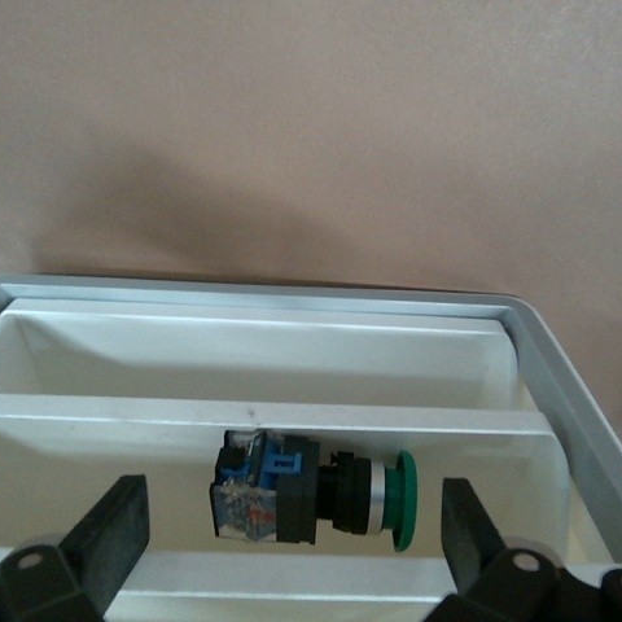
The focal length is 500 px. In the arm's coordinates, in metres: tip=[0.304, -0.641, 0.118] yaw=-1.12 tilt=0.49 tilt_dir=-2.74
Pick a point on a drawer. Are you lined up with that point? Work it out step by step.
Drawer: pixel (259, 389)
Going straight down, the gripper lands at: (295, 506)
Offset right in the image ≈ -0.029 m
Offset up in the image ≈ -0.038 m (as if seen from straight overhead; perspective puts the point's pixel above the landing spot)
Image right, in the arm's axes = (cos(yaw), sin(yaw)) = (cos(-1.12), sin(-1.12)) = (0.436, -0.900)
Image up, in the arm's axes = (-sin(yaw), cos(yaw)) = (0.900, 0.436)
Move = offset right × image right + offset up × image up = -0.029 × (0.436, -0.900) + (-0.038) × (0.900, 0.436) = (-0.047, 0.010) m
New position = tip + move = (0.304, -0.641) + (-0.047, 0.010) = (0.257, -0.631) m
Distance to move = √((-0.047)² + 0.010²) = 0.048 m
Lined up (within 0.02 m)? 0.048 ≥ 0.02, so no
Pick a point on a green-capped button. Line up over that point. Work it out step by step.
Green-capped button: pixel (315, 494)
Going straight down, the gripper lands at: (295, 506)
Offset right in the image ≈ 0.005 m
Offset up in the image ≈ -0.015 m (as if seen from straight overhead; perspective puts the point's pixel above the landing spot)
Image right, in the arm's axes = (cos(yaw), sin(yaw)) = (cos(-1.12), sin(-1.12)) = (0.436, -0.900)
Image up, in the arm's axes = (-sin(yaw), cos(yaw)) = (0.900, 0.436)
Move = offset right × image right + offset up × image up = 0.005 × (0.436, -0.900) + (-0.015) × (0.900, 0.436) = (-0.011, -0.011) m
New position = tip + move = (0.304, -0.641) + (-0.011, -0.011) = (0.293, -0.652) m
Distance to move = √((-0.011)² + (-0.011)²) = 0.016 m
Lined up already (within 0.02 m)? 0.016 < 0.02, so yes
